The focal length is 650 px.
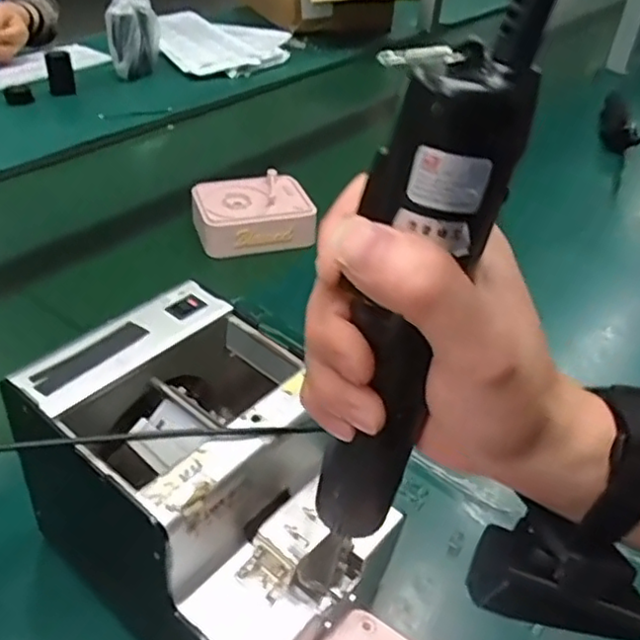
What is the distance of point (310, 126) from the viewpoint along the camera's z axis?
1.102m

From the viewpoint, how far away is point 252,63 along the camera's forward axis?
1156 millimetres

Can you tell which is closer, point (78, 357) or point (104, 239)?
point (78, 357)

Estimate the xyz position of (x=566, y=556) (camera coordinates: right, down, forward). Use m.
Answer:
(0.095, 0.091, 0.251)

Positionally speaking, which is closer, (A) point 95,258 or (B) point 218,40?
(A) point 95,258

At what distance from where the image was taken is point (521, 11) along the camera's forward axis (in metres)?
0.167

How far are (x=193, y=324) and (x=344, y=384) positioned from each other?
159 millimetres

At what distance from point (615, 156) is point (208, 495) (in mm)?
924

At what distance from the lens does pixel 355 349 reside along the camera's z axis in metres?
0.222

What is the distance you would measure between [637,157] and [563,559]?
3.416 feet

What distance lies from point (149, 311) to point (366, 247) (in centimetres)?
21.3

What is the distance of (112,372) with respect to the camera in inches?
13.12

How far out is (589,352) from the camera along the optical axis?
0.618 meters

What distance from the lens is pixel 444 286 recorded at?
0.185 m

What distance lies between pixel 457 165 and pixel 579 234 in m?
0.739

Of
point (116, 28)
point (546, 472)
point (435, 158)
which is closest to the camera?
point (435, 158)

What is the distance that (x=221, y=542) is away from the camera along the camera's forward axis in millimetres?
336

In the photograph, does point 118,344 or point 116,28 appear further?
point 116,28

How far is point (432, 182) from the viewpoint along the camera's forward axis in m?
0.183

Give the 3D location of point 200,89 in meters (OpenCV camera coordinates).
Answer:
(-0.205, -0.394, 1.112)

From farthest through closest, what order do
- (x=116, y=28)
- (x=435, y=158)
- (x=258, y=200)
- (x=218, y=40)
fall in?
(x=218, y=40) > (x=116, y=28) > (x=258, y=200) > (x=435, y=158)

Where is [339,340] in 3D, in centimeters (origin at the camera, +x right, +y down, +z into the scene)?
(0.7, 0.7, 22.3)

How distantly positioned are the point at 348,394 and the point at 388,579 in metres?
0.235
